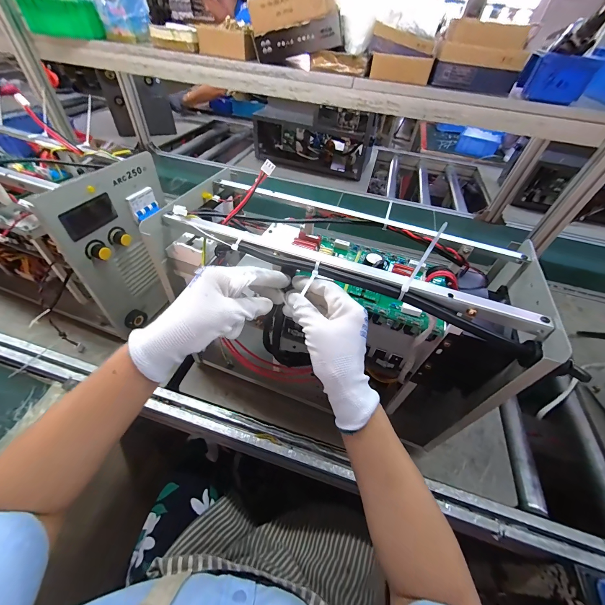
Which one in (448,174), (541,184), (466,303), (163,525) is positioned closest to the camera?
(466,303)

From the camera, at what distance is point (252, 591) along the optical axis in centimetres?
25.6

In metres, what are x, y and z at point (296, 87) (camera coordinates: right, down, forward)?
(-0.015, -0.532, 0.666)

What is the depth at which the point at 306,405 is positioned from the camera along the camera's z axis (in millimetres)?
481

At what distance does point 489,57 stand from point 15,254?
1.076 meters

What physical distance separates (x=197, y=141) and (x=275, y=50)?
3.715ft

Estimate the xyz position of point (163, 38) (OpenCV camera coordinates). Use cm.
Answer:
(-36.1, -68.3, 69.9)

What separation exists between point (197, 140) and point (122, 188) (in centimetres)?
140.7

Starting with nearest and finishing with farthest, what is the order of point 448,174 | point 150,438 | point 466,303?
point 466,303 < point 150,438 < point 448,174

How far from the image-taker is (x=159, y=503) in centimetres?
53.5

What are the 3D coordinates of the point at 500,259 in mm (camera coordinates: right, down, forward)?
(287, -62, 391)

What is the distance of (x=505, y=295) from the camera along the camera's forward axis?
36.0 cm

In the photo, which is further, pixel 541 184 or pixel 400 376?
pixel 541 184

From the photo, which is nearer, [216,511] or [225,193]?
[225,193]

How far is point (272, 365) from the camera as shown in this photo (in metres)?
0.500

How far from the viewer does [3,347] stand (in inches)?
21.24

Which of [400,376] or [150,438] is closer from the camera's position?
[400,376]

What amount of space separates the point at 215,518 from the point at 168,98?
71.03 inches

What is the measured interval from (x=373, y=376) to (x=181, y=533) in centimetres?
45.6

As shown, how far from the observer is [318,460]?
44.4 cm

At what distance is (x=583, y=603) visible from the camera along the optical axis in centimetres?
35.2

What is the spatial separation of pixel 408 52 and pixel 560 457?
36.26 inches

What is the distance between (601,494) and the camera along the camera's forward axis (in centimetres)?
46.9
